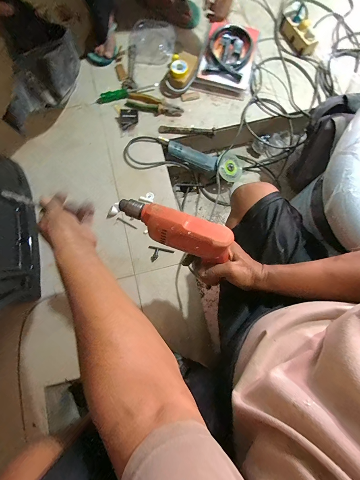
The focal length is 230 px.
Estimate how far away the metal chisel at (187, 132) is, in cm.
75.0
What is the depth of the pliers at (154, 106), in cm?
75.7
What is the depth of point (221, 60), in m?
0.766
